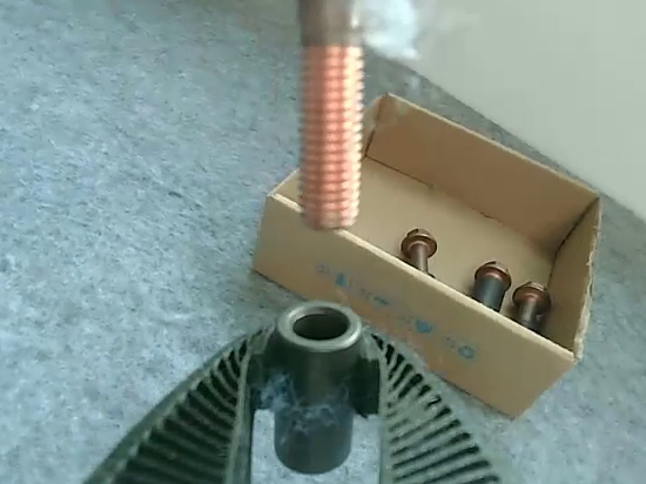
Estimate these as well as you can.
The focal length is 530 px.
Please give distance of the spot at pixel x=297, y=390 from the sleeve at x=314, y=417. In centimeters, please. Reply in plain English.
The real-world distance between the spot at pixel x=297, y=390 and the sleeve at x=314, y=417 is approximately 0.7 cm.
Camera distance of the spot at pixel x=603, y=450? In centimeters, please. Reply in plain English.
The camera sees the spot at pixel x=603, y=450 at a depth of 24.9 cm.
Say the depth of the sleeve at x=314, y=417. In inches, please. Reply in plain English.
The sleeve at x=314, y=417 sits 4.4 in from the camera.
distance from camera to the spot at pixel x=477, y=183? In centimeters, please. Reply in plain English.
The spot at pixel x=477, y=183 lies at roughly 34.0 cm from the camera.
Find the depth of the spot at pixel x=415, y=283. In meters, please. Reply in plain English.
The spot at pixel x=415, y=283 appears at a camera distance of 0.234 m.
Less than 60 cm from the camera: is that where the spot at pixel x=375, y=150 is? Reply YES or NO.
YES
